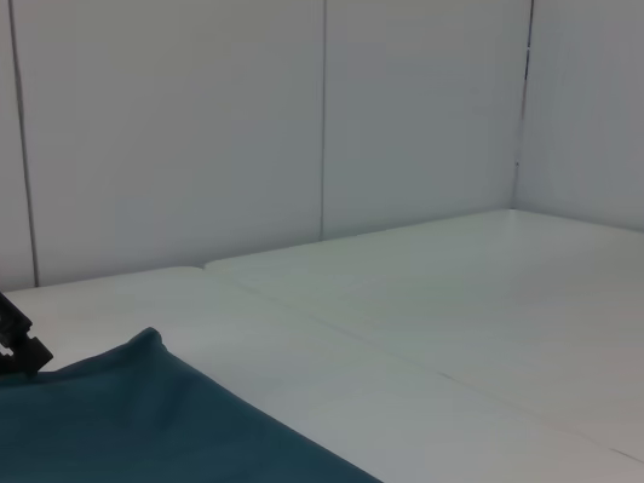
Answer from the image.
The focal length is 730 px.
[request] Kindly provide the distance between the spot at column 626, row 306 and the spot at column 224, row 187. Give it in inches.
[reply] It comes to 19.2 in.
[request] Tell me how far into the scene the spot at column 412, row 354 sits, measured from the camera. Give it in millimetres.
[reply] Looks like 615 mm.
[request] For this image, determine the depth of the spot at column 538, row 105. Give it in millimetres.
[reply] The depth is 1171 mm.
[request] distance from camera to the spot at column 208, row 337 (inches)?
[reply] It's about 25.7 in away.
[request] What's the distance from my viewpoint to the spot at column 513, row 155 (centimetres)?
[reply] 121.7 cm.
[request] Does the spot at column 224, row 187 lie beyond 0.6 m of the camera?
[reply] yes
